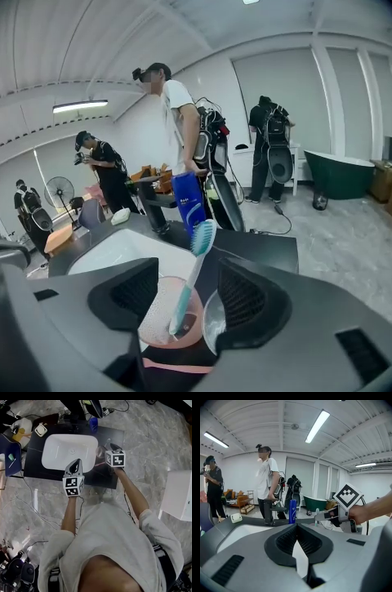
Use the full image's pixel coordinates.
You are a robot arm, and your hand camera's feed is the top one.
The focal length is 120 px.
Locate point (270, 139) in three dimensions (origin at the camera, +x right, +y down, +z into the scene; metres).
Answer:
(0.899, -0.677, 1.287)

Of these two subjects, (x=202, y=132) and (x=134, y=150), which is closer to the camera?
(x=202, y=132)

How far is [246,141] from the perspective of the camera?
7.171ft

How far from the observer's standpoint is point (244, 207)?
1732mm

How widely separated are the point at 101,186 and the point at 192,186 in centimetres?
190.5

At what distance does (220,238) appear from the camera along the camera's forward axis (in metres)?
0.310

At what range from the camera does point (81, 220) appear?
0.987 m

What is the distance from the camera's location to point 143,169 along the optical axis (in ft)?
11.850

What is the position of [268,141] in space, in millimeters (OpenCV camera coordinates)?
(851, -644, 1273)

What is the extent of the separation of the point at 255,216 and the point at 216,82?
251.3cm

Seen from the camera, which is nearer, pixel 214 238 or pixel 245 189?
pixel 214 238

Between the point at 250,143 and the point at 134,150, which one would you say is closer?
the point at 250,143

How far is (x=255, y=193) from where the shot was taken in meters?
1.737

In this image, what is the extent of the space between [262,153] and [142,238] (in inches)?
64.47

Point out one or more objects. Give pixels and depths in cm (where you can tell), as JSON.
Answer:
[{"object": "blue bottle", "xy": [190, 201], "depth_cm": 25.6}, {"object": "clear glass", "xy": [216, 321]}, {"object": "pink cup", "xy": [163, 316]}]

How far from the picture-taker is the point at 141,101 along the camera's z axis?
2746 mm

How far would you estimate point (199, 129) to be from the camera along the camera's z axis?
64.2 centimetres

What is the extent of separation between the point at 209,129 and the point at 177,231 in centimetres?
61.2
